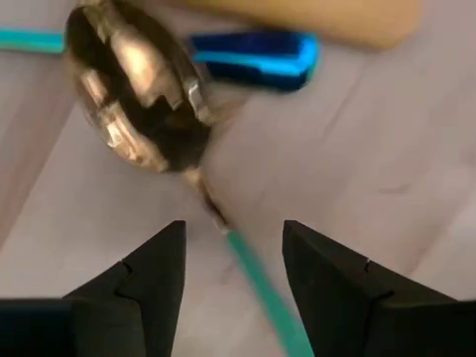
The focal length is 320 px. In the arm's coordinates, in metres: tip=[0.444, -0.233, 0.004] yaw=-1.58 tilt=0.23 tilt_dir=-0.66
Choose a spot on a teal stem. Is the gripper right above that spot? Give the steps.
Teal stem: pixel (287, 323)
Going straight down, the gripper lands at: (232, 231)
Gap right in the picture: about 0.023 m
Gap up in the picture: about -0.040 m
Picture right, in the arm's axes = (cos(yaw), sin(yaw)) = (cos(-1.58), sin(-1.58)) = (-0.009, -1.000)
Picture up, in the arm's axes = (-sin(yaw), cos(yaw)) = (1.000, -0.009)
Move = gap right * picture right + gap up * picture up = 0.023 * (-0.009, -1.000) + (-0.040) * (1.000, -0.009) = (-0.040, -0.023) m
Goal = tip + move = (0.444, -0.233) + (-0.040, -0.023) = (0.404, -0.256) m
Length of the move = sqrt((-0.040)^2 + (-0.023)^2) = 0.046 m
Lined up (within 0.02 m)? 0.046 >= 0.02, so no
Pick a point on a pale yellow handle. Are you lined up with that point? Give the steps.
Pale yellow handle: pixel (368, 23)
Going straight down, the gripper lands at: (232, 231)
Gap right in the picture: about 0.040 m
Gap up in the picture: about 0.069 m
Picture right, in the arm's axes = (cos(yaw), sin(yaw)) = (cos(-1.58), sin(-1.58)) = (-0.009, -1.000)
Picture up, in the arm's axes = (-sin(yaw), cos(yaw)) = (1.000, -0.009)
Move = gap right * picture right + gap up * picture up = 0.040 * (-0.009, -1.000) + 0.069 * (1.000, -0.009) = (0.069, -0.041) m
Goal = tip + move = (0.444, -0.233) + (0.069, -0.041) = (0.513, -0.274) m
Length of the move = sqrt(0.069^2 + (-0.041)^2) = 0.080 m
Lined up (within 0.02 m)? 0.080 >= 0.02, so no
